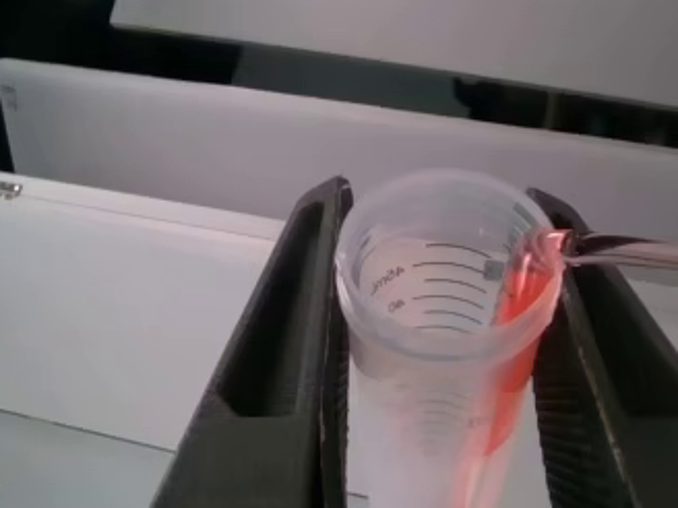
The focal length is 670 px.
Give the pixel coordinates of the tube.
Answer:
[430,350]

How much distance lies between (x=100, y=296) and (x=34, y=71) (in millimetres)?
437

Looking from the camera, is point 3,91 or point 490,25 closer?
point 3,91

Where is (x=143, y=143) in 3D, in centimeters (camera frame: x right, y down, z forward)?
(-33.4, -19.1, 115.7)

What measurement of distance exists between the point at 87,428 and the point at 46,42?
5.653ft

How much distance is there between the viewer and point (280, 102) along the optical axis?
106.8cm

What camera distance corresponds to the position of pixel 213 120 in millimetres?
1103

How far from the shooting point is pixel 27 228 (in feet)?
3.20

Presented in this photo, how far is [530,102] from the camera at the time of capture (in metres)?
1.42

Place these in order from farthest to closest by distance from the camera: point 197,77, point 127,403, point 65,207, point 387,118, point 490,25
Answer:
point 197,77, point 490,25, point 127,403, point 387,118, point 65,207

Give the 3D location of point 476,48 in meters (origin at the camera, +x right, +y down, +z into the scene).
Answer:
(0.297, -0.442, 1.410)

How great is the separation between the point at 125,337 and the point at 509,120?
903 mm

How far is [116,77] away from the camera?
113.6 centimetres

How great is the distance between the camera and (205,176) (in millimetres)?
1155

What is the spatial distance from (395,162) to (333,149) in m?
0.10

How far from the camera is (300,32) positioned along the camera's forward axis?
1.47 m

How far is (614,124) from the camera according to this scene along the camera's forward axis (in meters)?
1.43

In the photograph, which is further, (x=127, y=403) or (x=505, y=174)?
(x=127, y=403)
